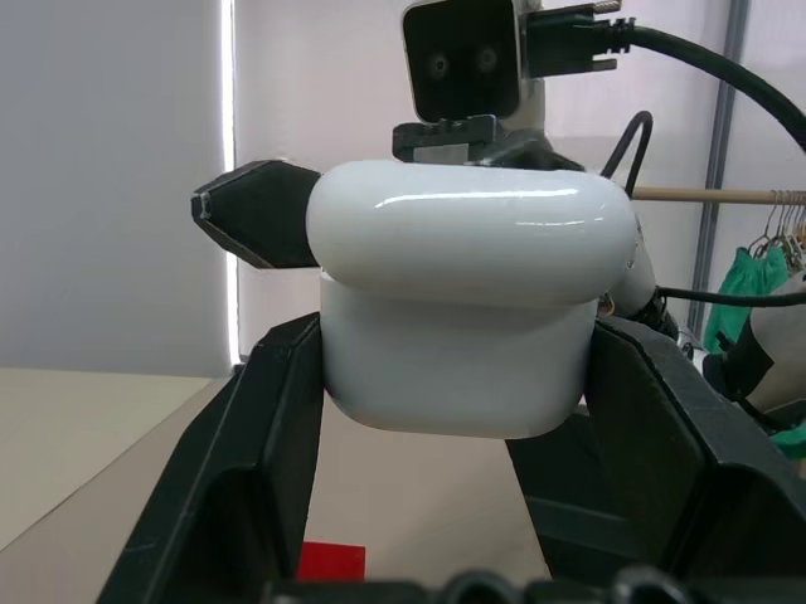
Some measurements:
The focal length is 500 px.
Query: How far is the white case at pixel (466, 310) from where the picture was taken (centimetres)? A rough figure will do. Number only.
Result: 9
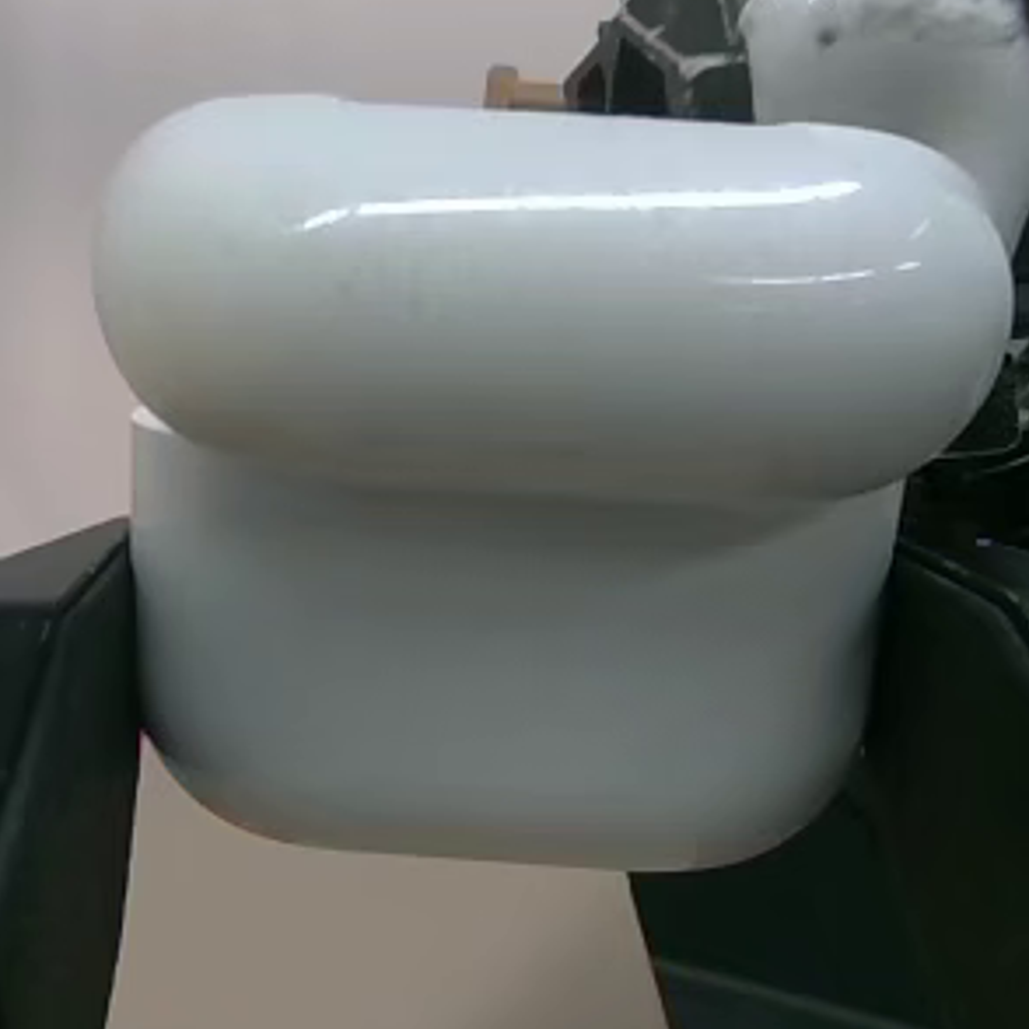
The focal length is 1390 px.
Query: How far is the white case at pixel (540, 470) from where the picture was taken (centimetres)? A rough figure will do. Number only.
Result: 8
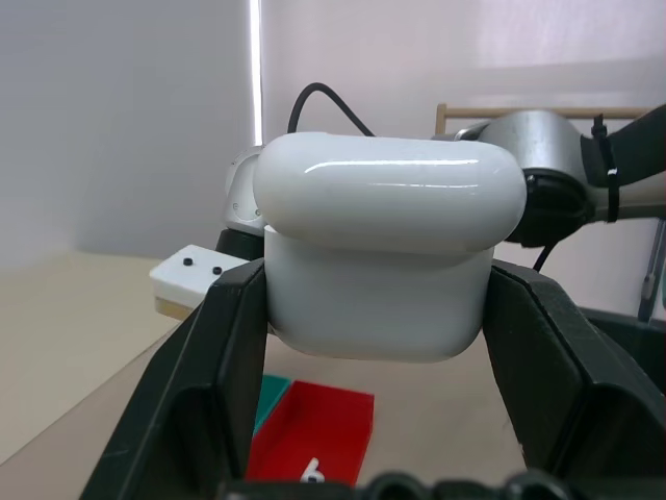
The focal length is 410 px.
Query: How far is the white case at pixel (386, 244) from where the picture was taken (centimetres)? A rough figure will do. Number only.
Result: 8
